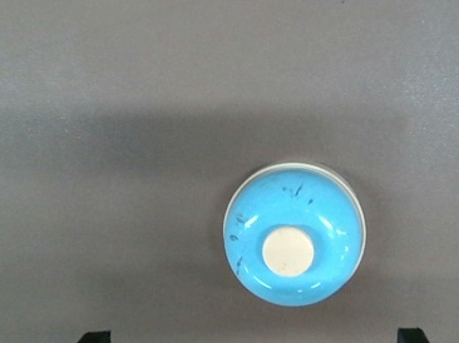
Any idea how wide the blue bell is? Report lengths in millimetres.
59 mm
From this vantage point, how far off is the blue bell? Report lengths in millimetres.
186 mm
